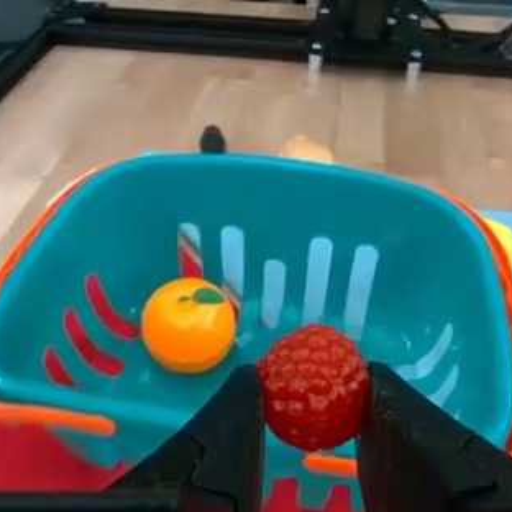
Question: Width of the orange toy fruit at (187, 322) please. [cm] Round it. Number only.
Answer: 5

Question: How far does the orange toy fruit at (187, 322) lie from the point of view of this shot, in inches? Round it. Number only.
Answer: 11

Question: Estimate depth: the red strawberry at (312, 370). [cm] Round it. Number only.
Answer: 10

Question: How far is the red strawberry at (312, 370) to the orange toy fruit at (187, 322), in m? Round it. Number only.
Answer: 0.19

